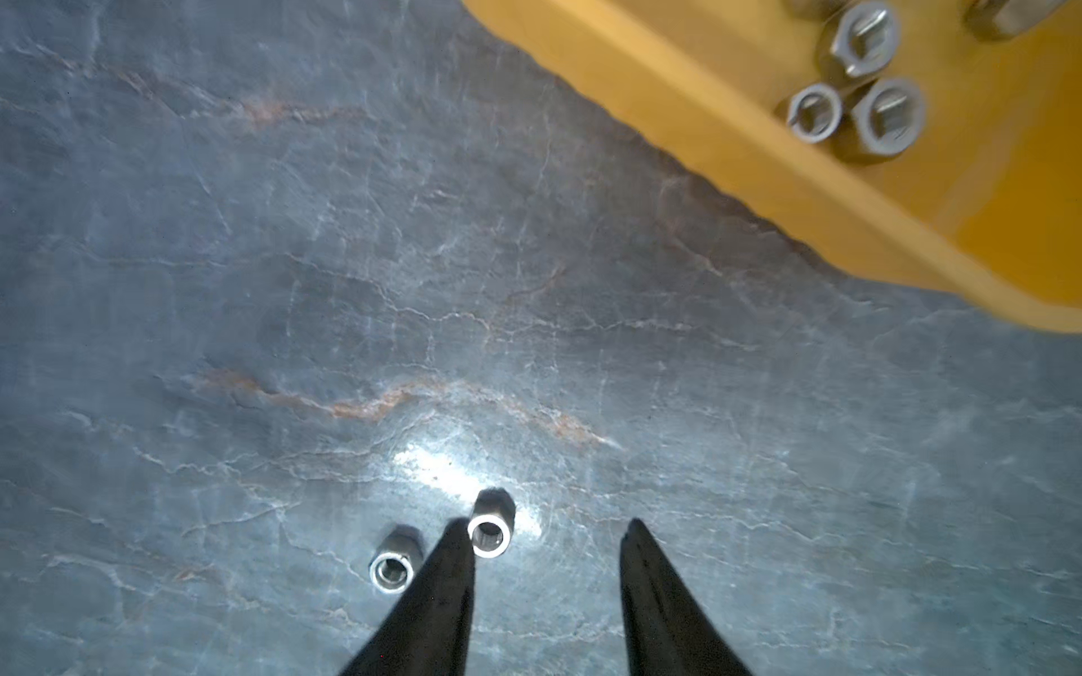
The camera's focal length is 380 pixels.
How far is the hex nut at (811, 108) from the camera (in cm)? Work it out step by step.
Actual size ≈ 1.9 cm
Endpoints: (800, 90), (829, 137)
Apparent size = √((829 - 800)² + (137 - 90)²) = 55 px
Distance from the camera = focal length · actual size / apparent size = 380 · 1.9 / 55 = 13.1 cm
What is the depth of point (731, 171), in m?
0.12
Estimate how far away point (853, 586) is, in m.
0.17
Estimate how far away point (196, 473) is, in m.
0.16
